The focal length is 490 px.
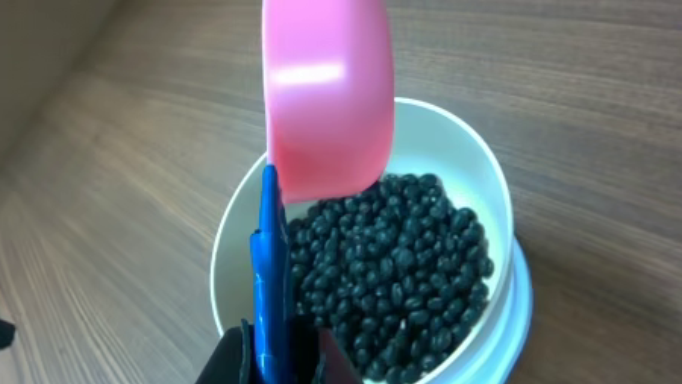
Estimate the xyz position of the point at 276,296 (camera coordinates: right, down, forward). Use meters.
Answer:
(-0.011, 0.018, 0.084)

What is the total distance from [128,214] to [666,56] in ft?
1.610

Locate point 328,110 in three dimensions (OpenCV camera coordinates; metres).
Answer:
(-0.004, -0.021, 0.124)

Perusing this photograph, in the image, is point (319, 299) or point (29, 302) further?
point (29, 302)

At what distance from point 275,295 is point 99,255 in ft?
1.652

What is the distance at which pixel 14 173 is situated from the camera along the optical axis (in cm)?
72.5

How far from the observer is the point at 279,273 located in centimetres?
8.7

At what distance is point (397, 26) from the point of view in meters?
0.451

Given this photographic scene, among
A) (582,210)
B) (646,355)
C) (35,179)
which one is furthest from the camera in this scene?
(35,179)

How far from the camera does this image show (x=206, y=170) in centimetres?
48.9

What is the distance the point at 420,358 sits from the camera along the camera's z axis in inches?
10.27

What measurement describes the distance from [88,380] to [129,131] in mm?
305

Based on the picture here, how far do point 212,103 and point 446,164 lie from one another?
13.02 inches

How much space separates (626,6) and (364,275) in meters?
0.260

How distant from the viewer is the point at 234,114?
510 millimetres

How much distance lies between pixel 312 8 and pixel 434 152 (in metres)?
0.177

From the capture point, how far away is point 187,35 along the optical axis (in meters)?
0.642

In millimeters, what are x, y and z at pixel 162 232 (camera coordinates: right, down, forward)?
(-179, 41, 479)

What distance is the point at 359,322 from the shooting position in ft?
0.917

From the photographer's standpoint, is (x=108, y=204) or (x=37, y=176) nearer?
(x=108, y=204)

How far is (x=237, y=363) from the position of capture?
7.6 cm

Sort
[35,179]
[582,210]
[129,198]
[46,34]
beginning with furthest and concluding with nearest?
[46,34] > [35,179] > [129,198] > [582,210]

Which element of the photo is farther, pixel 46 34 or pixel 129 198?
pixel 46 34
